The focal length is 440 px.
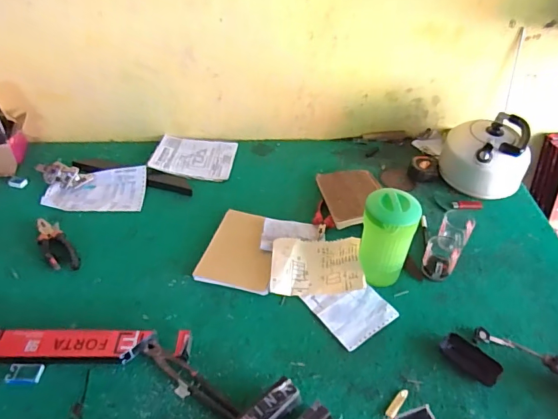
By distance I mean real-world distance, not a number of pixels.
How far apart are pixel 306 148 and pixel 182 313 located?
2.068ft

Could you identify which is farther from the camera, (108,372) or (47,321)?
(47,321)

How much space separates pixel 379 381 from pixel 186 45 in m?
0.916

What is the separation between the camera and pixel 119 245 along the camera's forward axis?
102.0 centimetres

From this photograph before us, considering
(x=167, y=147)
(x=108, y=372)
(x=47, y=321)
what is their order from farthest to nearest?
(x=167, y=147)
(x=47, y=321)
(x=108, y=372)

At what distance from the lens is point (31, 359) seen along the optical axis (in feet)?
2.657

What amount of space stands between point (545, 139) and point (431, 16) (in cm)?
60.0

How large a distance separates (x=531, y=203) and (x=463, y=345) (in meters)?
0.527

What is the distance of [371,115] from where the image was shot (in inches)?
51.00

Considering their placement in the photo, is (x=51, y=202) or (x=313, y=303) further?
(x=51, y=202)

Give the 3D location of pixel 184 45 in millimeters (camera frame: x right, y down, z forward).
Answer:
(-241, -421, 1141)

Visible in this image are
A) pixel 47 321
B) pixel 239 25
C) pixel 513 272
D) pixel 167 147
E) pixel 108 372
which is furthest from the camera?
pixel 167 147

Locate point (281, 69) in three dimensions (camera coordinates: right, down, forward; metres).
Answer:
(0.008, -0.375, 1.174)

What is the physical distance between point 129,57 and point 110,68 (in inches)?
2.30

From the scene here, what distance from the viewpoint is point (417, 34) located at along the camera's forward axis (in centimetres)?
114.4

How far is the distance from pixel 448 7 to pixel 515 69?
28.0cm

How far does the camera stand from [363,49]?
1161 millimetres

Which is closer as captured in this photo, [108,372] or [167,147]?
[108,372]

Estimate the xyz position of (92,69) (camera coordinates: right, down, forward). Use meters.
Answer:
(-0.473, -0.356, 1.147)

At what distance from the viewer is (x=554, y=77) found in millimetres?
1217

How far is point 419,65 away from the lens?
1.203m

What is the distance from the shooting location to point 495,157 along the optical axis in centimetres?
107.7

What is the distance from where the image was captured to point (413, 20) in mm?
1117
